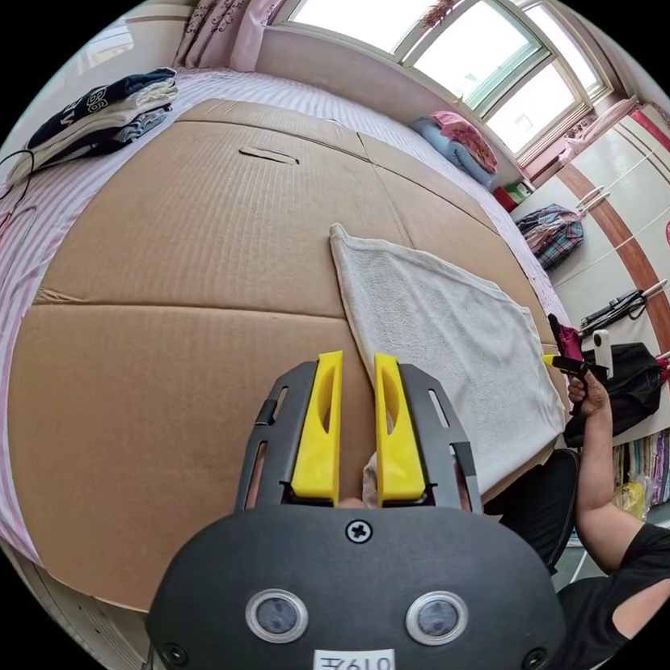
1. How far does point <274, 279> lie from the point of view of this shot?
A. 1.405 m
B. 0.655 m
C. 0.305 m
C
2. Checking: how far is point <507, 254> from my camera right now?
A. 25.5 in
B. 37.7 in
B
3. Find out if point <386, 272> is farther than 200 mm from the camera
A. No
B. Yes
B
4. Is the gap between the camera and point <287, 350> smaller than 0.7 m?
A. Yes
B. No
A
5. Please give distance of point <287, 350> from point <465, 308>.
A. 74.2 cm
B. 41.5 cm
B
